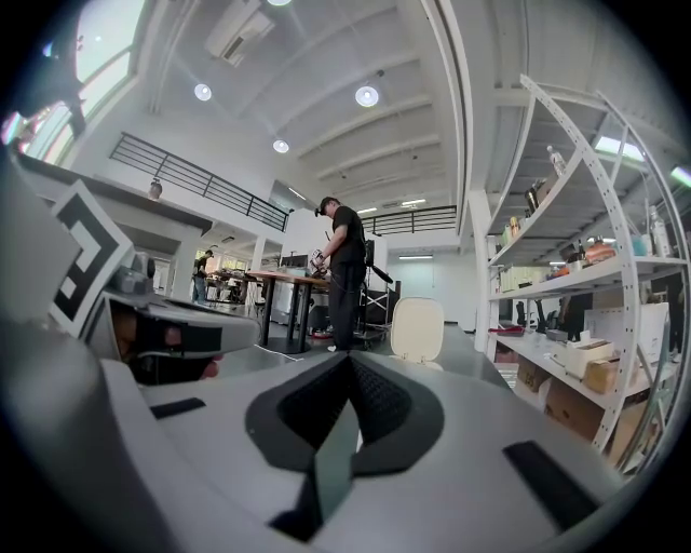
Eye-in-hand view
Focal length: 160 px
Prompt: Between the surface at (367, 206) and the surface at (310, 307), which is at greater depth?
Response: surface at (367, 206)

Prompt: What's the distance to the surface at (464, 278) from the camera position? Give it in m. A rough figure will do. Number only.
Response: 4.2

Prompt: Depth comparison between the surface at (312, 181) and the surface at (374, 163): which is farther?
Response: surface at (312, 181)

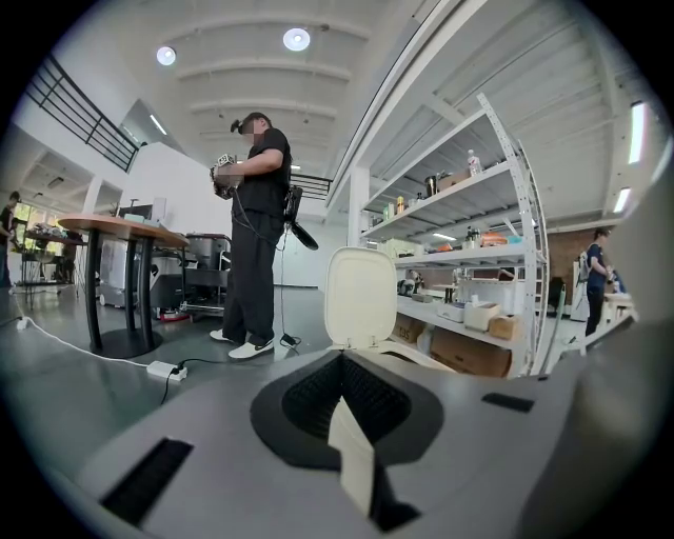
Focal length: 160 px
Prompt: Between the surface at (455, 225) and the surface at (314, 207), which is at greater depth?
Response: surface at (314, 207)

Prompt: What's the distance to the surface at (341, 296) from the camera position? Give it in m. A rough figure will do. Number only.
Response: 0.4

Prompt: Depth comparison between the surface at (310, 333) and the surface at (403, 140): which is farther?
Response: surface at (403, 140)

